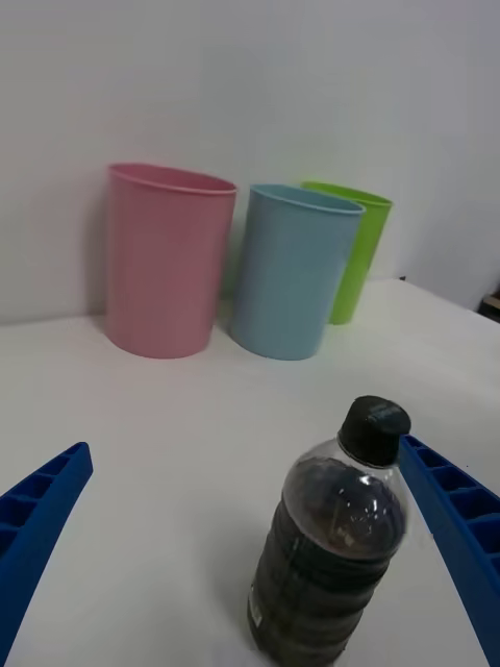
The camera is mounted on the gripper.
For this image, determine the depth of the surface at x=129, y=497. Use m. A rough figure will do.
About 0.35 meters.
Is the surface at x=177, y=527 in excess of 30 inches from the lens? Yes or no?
No.
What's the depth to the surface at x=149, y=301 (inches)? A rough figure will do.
About 20 inches.
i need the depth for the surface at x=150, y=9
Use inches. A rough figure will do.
About 19 inches.
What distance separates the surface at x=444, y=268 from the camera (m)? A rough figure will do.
About 1.22 meters.
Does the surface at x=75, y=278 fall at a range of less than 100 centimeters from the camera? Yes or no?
Yes.
